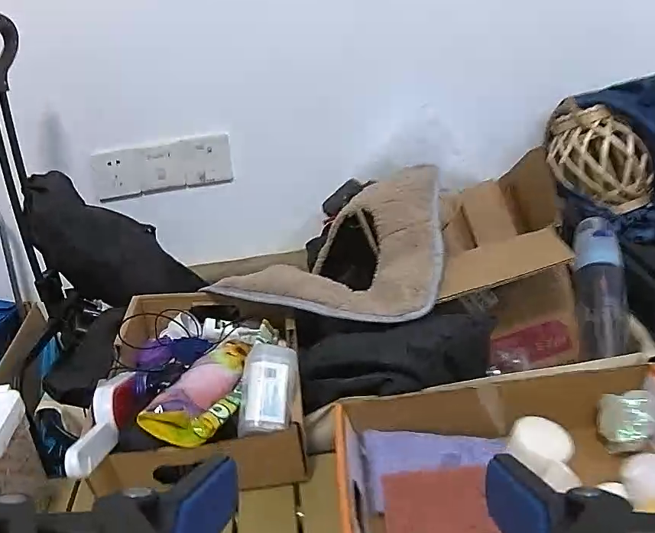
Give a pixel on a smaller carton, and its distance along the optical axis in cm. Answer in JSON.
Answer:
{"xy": [270, 462], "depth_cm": 49.3}

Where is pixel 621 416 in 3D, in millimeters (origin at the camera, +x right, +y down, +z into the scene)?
(276, 136, 473)

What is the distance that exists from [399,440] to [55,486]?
365mm

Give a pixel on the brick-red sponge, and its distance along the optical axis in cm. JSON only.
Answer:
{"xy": [432, 506], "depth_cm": 40.5}

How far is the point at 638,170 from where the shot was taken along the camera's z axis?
2.840ft

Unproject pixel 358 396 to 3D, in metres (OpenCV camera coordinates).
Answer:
(0.031, 0.133, 0.576)

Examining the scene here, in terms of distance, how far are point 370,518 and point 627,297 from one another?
0.479 meters

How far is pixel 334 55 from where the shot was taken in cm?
94.3

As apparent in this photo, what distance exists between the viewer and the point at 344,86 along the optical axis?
96.4 cm

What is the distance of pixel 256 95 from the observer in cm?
95.8

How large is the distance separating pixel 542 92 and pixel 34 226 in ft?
2.954

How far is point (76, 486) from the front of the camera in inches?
20.72

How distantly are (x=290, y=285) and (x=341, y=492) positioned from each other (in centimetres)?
31.9

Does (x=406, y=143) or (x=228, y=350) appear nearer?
(x=228, y=350)

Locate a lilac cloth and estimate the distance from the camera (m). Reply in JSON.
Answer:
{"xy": [428, 449], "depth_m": 0.475}

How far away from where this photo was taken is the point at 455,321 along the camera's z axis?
1.910ft

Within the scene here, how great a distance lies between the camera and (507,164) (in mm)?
1023

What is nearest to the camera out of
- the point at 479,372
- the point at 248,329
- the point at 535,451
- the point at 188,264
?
the point at 535,451

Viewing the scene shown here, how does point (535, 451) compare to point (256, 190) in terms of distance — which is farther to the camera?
point (256, 190)

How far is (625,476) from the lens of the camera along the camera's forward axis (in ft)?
1.347
